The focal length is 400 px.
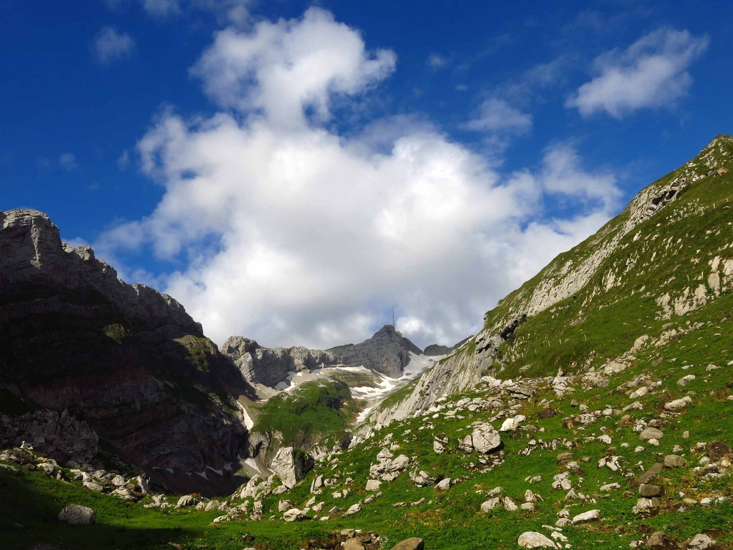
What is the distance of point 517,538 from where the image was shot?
66.5 feet

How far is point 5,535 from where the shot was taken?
24.6 meters

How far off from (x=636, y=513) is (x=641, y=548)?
3.36m

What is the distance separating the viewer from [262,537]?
26562 mm

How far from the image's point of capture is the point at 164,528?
29.9 meters

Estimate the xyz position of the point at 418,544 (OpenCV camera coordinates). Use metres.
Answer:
(2.78, 14.31, 21.48)

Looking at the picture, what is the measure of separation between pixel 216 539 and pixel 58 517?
15.4m

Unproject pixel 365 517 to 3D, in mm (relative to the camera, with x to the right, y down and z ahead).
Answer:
(-75, 17910, 29875)

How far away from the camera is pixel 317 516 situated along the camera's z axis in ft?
110

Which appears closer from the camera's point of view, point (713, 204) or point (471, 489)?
point (471, 489)

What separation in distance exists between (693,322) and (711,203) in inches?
1678

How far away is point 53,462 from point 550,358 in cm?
7699

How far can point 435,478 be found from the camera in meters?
33.5

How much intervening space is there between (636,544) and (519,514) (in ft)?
23.5

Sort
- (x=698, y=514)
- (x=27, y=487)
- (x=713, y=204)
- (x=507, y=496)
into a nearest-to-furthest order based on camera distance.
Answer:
(x=698, y=514), (x=507, y=496), (x=27, y=487), (x=713, y=204)

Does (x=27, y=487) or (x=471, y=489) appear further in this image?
(x=27, y=487)

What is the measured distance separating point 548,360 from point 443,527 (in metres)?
57.4

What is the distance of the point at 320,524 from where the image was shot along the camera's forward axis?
2956 cm

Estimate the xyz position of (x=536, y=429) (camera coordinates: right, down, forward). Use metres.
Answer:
(15.64, 14.16, 37.22)

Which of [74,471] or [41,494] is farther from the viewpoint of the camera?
[74,471]

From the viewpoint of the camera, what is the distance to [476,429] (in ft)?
127

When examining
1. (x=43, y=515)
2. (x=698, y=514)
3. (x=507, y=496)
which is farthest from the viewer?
(x=43, y=515)

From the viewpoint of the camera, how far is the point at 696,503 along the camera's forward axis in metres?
19.2
